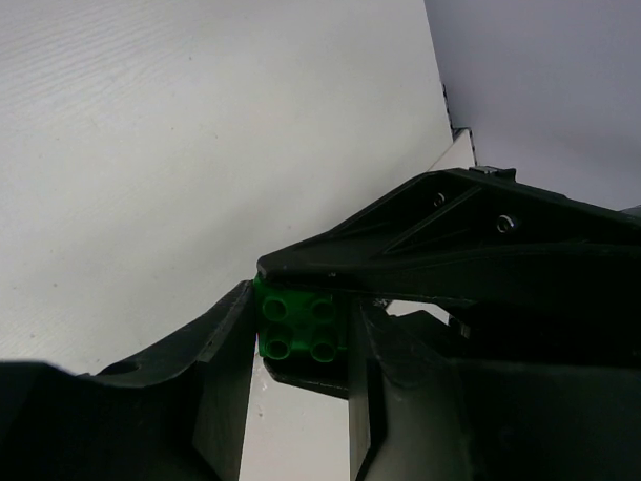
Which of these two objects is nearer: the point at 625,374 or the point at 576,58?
the point at 625,374

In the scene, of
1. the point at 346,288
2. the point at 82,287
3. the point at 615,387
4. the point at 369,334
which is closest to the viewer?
the point at 615,387

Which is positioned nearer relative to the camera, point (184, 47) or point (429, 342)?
point (429, 342)

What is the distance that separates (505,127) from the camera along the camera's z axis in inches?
26.59

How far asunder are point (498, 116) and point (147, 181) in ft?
1.857

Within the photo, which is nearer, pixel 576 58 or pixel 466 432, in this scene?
pixel 466 432

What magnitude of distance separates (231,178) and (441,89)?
41.3 cm

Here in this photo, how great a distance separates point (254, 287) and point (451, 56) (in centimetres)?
64.6

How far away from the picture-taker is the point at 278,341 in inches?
5.53

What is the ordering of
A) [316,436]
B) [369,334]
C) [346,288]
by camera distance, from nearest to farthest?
[369,334] < [346,288] < [316,436]

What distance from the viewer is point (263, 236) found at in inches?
17.06

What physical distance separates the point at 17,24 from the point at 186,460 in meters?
0.317

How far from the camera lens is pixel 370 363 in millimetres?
78

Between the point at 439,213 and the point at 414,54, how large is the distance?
20.64 inches

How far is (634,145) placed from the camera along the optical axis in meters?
0.577

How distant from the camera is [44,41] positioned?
0.275 metres

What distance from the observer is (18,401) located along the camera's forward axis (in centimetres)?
3.5

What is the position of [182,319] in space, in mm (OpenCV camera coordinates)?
(-129, 74, 378)

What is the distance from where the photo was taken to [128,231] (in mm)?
333

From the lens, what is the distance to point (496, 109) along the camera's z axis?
2.184 ft

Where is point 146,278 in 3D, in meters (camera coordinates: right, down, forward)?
(-0.149, 0.033, 0.349)

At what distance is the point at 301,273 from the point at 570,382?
0.310 feet

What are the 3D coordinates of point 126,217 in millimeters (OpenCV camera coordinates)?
(-158, -18, 330)
